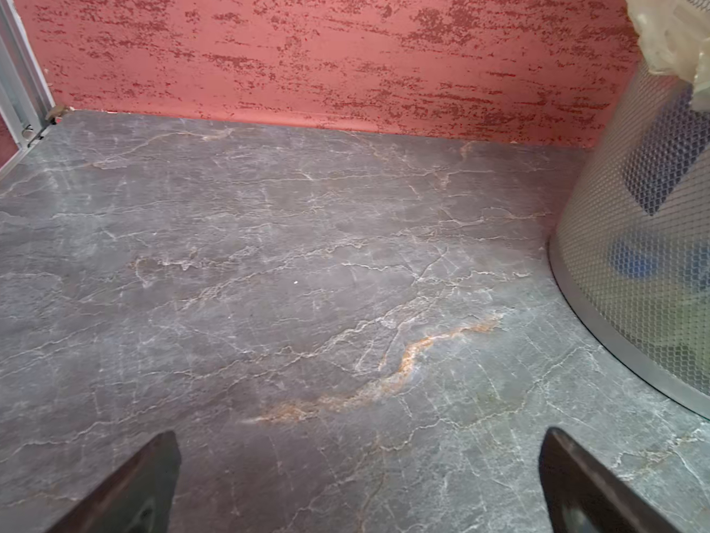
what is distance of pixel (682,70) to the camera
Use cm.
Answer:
16.4
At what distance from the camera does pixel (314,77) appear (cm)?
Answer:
39.8
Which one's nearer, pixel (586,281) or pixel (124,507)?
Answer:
pixel (124,507)
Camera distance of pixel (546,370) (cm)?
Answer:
23.7
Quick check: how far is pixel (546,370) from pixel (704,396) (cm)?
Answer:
8.8
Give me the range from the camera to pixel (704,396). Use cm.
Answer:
22.1
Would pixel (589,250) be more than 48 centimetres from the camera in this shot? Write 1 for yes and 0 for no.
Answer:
0
